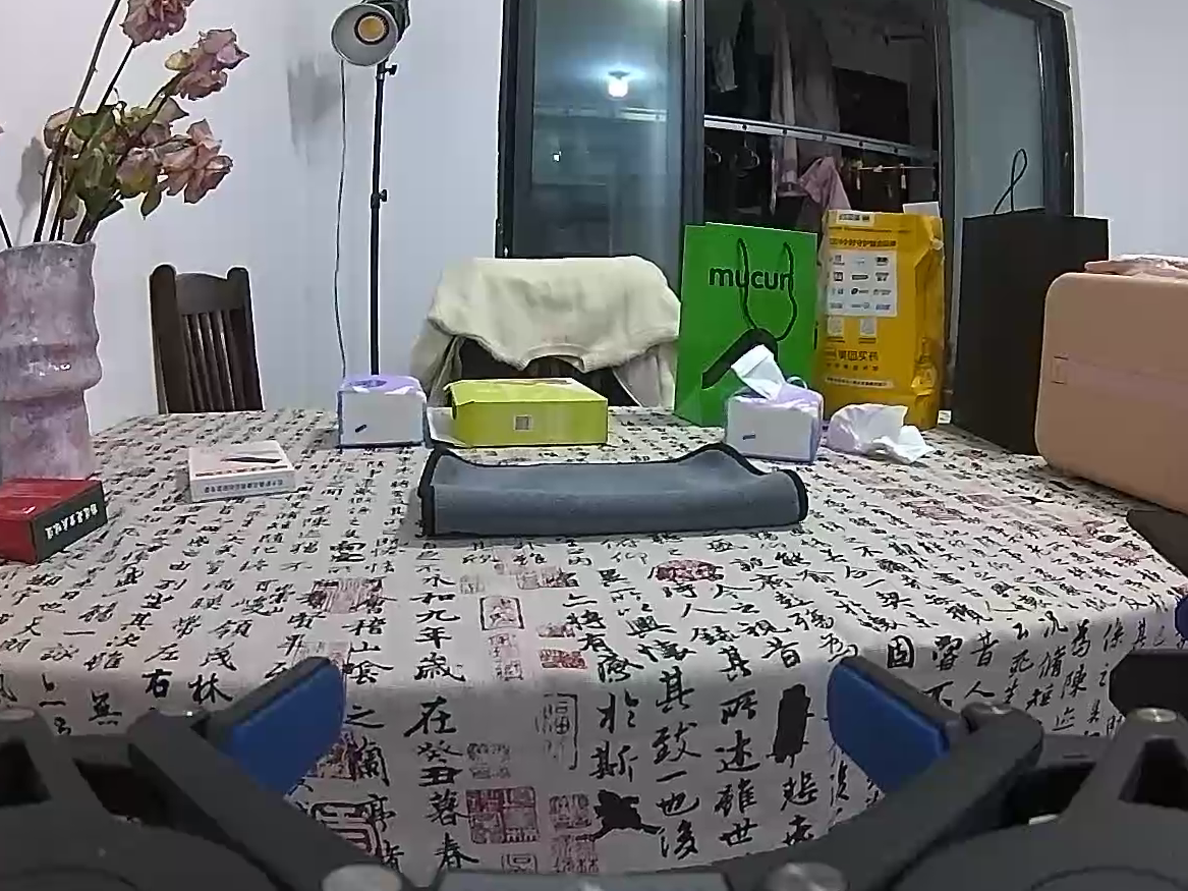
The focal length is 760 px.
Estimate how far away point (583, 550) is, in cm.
52.2
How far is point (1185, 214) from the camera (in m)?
2.588
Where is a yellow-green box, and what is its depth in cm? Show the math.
Location: (527, 410)
Endpoints: (451, 414), (608, 410)
Apparent size = √((608 − 451)² + (414 − 410)²) = 157 px
Actual size ≈ 17.5 cm
Distance from the camera = focal length × actual size ÷ apparent size = 760 × 17.5 ÷ 157 = 84.7 cm
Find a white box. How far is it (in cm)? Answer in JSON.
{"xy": [241, 468], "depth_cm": 62.5}
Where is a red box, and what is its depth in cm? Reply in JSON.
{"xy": [23, 518], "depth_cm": 42.6}
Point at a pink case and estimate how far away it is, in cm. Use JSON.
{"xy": [1167, 394], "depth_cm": 58.4}
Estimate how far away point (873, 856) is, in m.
0.062
